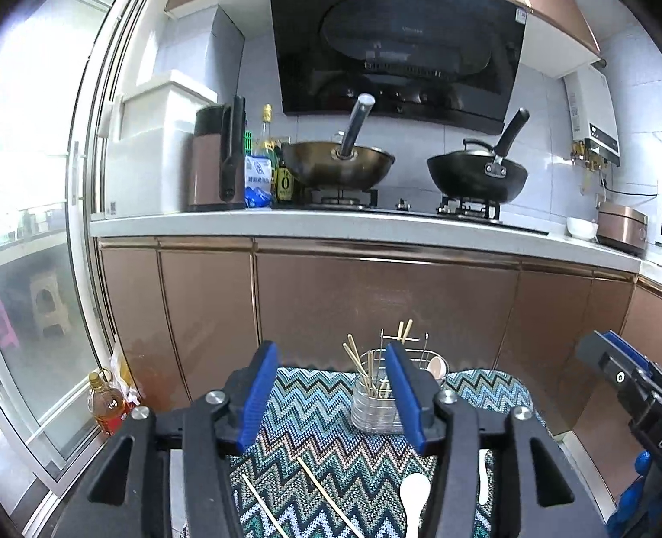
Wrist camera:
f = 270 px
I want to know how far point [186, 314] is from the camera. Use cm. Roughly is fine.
57
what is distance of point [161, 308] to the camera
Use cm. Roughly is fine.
58
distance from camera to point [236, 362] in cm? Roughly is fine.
59
